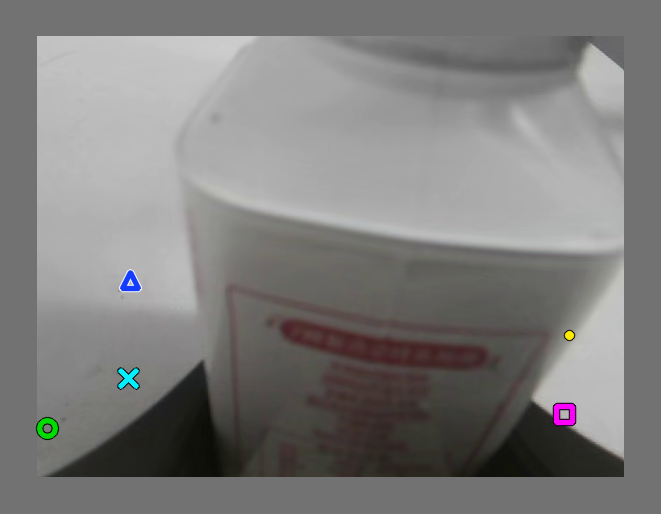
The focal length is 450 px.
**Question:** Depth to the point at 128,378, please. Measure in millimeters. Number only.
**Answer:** 131

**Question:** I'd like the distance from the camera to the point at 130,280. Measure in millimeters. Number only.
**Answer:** 159

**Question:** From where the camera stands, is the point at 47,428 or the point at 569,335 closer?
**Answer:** point at 47,428

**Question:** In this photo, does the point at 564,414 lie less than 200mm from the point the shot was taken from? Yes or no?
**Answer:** yes

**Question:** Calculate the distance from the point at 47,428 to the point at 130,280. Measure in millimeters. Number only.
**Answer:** 54

